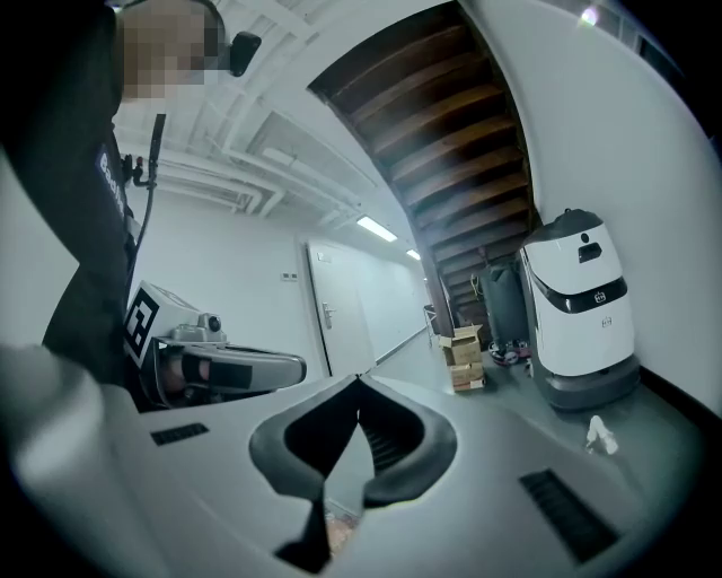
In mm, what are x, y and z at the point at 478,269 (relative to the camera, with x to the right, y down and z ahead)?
(1649, -316, 2074)

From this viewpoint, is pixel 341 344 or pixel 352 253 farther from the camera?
pixel 352 253

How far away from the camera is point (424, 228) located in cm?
175.6

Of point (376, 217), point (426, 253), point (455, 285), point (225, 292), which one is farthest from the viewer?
point (376, 217)

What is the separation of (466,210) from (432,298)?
1.108 meters

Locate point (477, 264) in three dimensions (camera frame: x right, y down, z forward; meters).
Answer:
(1.574, -0.365, 2.000)

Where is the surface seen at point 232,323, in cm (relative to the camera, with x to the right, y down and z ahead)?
(-112.6, 27.9, 128.3)

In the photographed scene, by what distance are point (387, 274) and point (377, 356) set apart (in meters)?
1.920

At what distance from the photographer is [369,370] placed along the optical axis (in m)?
2.548

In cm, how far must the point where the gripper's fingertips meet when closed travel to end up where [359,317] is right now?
259.8

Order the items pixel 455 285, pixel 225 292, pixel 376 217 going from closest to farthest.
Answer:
pixel 225 292 < pixel 455 285 < pixel 376 217

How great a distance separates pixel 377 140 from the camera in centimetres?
116.1

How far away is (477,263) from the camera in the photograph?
6.340 feet

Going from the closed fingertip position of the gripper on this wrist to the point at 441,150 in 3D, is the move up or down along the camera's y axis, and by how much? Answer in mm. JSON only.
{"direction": "up", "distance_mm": 1220}

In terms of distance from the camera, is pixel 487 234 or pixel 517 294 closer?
pixel 517 294

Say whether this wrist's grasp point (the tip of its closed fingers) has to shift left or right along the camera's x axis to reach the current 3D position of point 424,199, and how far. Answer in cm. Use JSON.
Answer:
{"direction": "right", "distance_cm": 63.1}

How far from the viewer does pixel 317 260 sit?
2.268 metres

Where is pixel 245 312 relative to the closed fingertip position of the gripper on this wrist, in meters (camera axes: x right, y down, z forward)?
(-1.066, 0.136, 1.297)

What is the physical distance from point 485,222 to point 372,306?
7.199 feet

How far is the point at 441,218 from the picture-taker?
1.567m

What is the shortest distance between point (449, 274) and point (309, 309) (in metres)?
1.981

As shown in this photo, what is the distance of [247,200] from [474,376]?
286.4 cm

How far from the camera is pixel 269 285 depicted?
1.667m

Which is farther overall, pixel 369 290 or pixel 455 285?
pixel 369 290

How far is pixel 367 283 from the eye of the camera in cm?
315.8

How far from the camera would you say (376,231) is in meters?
2.909

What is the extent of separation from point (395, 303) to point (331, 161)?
10.127ft
